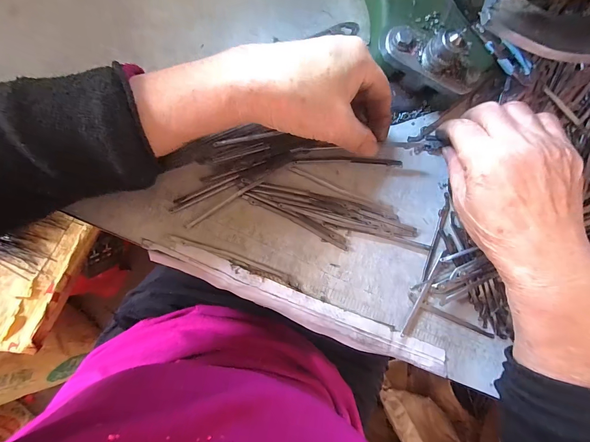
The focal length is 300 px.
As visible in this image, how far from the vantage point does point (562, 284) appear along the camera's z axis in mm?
185

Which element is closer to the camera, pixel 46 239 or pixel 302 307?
pixel 302 307

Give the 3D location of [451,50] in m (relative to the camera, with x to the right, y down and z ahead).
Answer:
(0.109, -0.119, 0.210)

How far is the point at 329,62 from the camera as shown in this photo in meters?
0.17

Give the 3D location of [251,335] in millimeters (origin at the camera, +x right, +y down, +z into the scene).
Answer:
(-45, 120, 314)

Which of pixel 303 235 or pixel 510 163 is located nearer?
pixel 510 163

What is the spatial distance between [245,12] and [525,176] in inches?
9.47

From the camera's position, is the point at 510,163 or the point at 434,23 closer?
the point at 510,163

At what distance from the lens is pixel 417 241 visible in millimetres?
261

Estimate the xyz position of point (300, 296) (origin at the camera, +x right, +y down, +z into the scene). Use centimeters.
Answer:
(0.4, 6.0, 23.9)

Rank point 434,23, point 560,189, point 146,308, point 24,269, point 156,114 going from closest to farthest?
point 156,114 → point 560,189 → point 434,23 → point 146,308 → point 24,269

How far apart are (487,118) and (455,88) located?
0.04m

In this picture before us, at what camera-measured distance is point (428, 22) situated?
24.2 centimetres

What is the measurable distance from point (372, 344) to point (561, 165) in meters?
0.18

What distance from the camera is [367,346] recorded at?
250mm

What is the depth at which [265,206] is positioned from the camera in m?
0.24

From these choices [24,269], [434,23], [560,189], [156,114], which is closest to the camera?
[156,114]

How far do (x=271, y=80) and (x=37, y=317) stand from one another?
43.3cm

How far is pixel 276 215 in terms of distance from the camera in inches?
9.43

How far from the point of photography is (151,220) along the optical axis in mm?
227

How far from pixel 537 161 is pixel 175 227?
24.8cm

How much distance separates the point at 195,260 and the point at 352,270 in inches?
4.94

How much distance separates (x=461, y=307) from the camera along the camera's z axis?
10.42 inches
